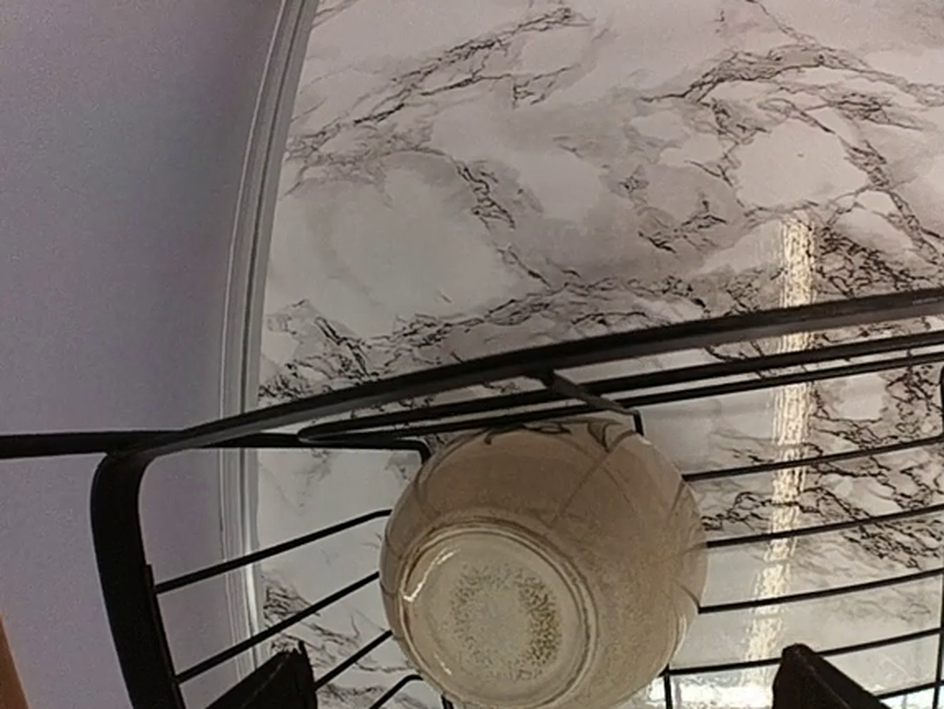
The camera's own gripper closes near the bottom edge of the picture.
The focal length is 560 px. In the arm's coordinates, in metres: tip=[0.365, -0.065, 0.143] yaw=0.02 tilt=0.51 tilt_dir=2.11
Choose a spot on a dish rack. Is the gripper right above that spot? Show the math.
Dish rack: at (839, 323)
Going straight down, the gripper lands at: (590, 603)
Offset right in the picture: about 0.048 m
Offset up in the picture: about 0.063 m
Picture right, in the arm's axes = (cos(yaw), sin(yaw)) = (cos(0.02), sin(0.02)) = (1.000, 0.020)
Picture up, in the arm's axes = (-sin(yaw), cos(yaw)) = (-0.020, 1.000)
Move = offset right * picture right + offset up * picture up = 0.048 * (1.000, 0.020) + 0.063 * (-0.020, 1.000) = (0.047, 0.064) m
New position = tip + move = (0.365, -0.065) + (0.047, 0.064) = (0.412, -0.001) m
Length of the move = sqrt(0.047^2 + 0.064^2) = 0.079 m
Lined up (within 0.02 m)? 0.079 >= 0.02, so no
